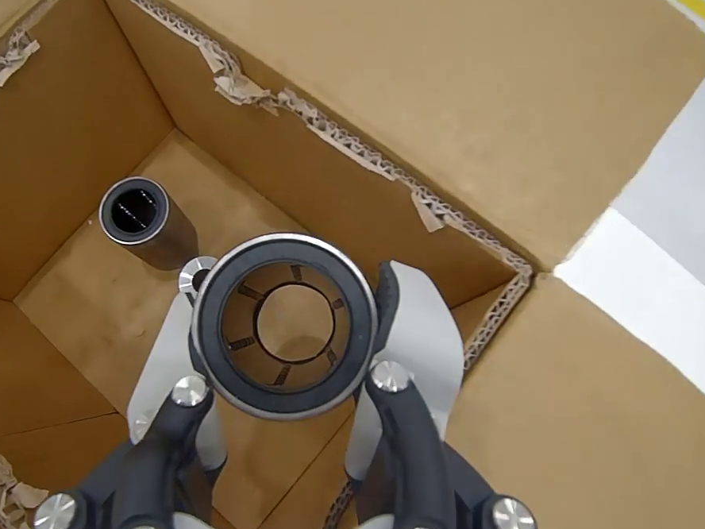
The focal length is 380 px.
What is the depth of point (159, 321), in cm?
31.6
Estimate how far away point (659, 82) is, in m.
0.138
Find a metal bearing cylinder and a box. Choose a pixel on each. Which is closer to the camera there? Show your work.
Metal bearing cylinder: pixel (283, 332), depth ≈ 30.7 cm
Box: pixel (434, 82), depth ≈ 15.9 cm
Comparison: 15.9 < 30.7
Closer to the camera: box
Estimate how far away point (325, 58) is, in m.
0.171
